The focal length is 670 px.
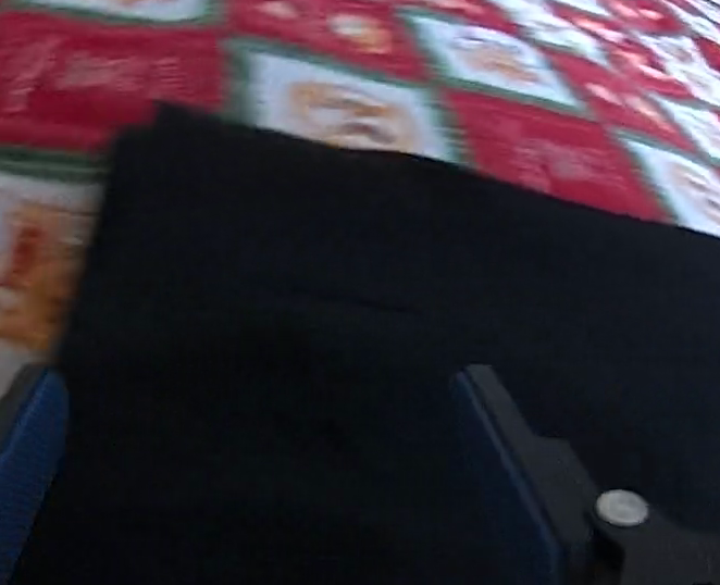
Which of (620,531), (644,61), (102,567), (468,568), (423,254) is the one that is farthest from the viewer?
(644,61)

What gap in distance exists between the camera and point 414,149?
24.4cm

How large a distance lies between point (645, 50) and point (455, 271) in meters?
0.44

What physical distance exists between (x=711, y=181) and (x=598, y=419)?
8.99 inches

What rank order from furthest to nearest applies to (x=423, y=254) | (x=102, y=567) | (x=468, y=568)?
(x=423, y=254)
(x=468, y=568)
(x=102, y=567)

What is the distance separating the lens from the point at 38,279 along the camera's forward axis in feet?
0.50

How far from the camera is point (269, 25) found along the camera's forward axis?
0.28m

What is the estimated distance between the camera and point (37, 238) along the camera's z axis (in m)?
0.16

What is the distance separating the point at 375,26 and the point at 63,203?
20.9cm

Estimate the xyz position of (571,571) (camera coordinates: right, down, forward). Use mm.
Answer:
(28, 36, 77)

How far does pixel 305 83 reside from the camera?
251 millimetres

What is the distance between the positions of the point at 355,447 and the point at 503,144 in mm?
167

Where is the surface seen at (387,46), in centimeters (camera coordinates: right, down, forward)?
(1.6, -11.8, 30.7)

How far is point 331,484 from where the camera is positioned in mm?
140

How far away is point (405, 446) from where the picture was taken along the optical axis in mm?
153

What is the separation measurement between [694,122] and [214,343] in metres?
0.40

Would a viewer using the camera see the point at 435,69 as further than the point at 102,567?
Yes

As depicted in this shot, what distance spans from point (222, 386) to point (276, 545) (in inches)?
1.52

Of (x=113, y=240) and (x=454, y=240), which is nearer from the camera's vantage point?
(x=113, y=240)

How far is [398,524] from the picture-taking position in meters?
0.14

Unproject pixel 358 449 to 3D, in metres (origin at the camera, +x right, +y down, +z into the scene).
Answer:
(0.000, 0.036, 0.148)

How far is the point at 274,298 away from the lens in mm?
167

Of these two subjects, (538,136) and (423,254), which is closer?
(423,254)
